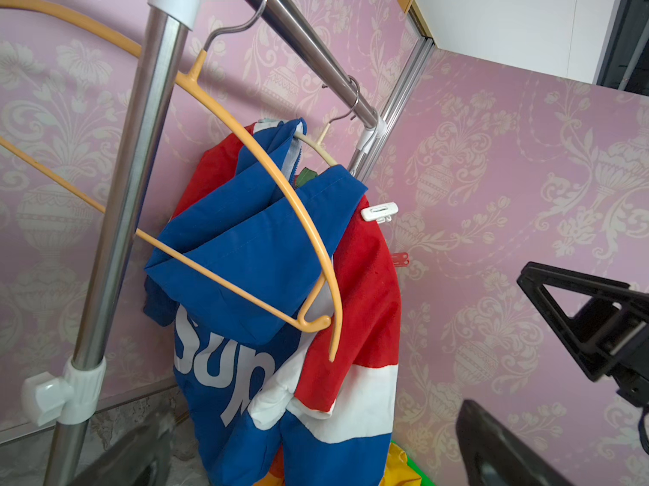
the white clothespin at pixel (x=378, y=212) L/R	right
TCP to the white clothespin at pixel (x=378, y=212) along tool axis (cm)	24.1
